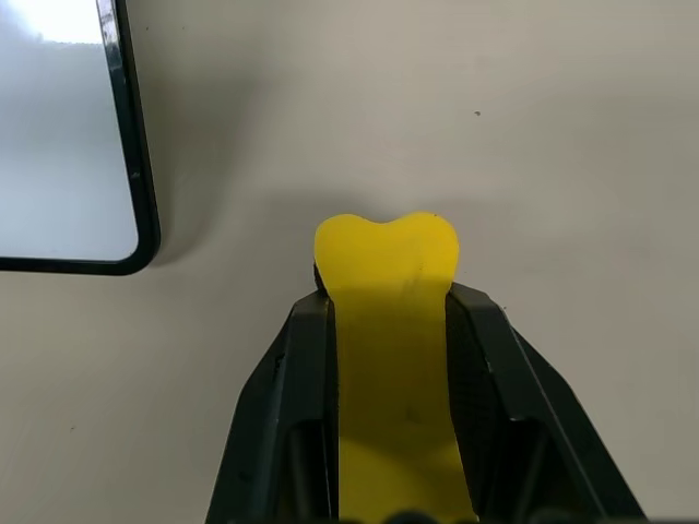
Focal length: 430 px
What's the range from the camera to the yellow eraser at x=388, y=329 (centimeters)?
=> 8.9
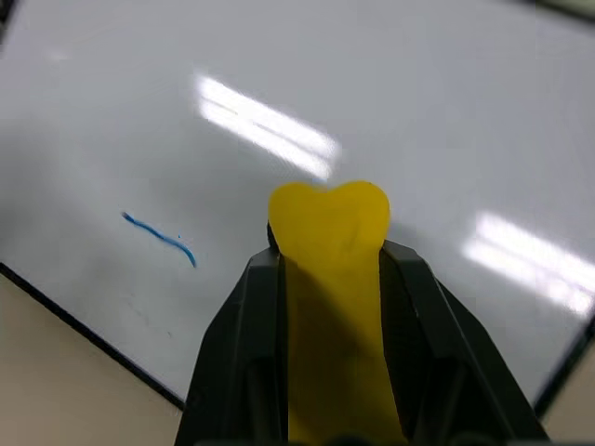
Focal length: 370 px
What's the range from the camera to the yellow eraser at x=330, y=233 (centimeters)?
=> 9.3
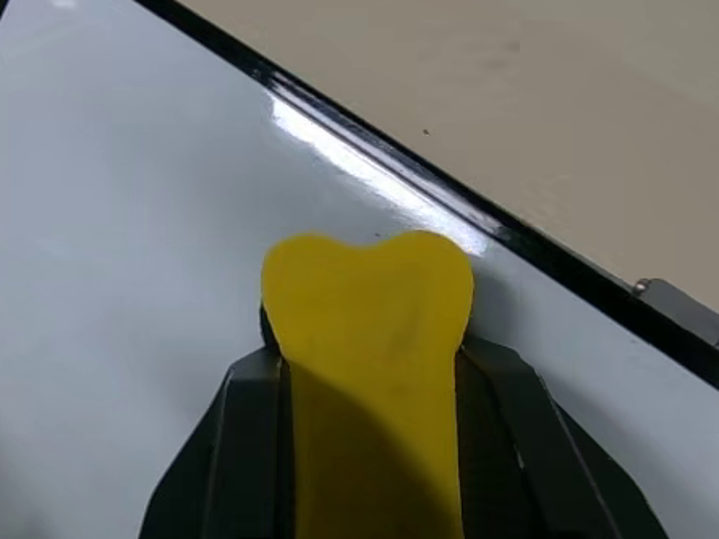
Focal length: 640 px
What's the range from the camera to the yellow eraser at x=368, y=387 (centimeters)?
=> 9.2
